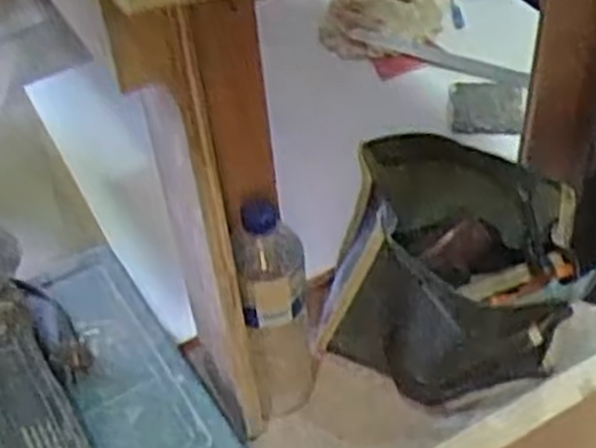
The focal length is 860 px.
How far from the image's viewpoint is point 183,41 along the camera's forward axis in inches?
22.49

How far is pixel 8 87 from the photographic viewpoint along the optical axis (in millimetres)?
1376

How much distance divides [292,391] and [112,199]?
0.388m

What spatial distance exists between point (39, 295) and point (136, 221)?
25.5 cm

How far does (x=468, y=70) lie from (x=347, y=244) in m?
0.457

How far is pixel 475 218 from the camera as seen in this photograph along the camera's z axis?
3.108 ft

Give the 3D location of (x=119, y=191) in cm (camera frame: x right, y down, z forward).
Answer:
(-23.8, -4.3, 116.5)

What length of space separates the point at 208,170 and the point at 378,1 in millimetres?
803

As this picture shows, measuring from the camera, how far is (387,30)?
132.4 centimetres

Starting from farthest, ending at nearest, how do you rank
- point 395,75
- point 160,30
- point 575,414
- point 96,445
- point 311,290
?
point 395,75 > point 311,290 > point 575,414 > point 96,445 > point 160,30

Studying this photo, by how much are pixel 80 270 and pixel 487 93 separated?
62.2 centimetres

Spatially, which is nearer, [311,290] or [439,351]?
[439,351]

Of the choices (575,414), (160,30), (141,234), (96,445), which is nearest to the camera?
(160,30)

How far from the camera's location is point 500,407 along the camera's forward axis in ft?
2.848

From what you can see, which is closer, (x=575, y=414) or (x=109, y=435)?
(x=109, y=435)

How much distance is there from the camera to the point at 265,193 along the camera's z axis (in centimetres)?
78.9

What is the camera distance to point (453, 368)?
2.796 feet

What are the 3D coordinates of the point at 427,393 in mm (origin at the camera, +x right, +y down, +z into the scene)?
(135, 177, 898)

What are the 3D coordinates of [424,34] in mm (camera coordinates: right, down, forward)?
(193, -287, 1306)

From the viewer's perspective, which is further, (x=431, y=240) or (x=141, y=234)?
(x=141, y=234)

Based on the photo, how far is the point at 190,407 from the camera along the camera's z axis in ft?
2.591

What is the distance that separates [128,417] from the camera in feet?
2.592

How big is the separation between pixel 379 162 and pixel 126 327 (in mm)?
310
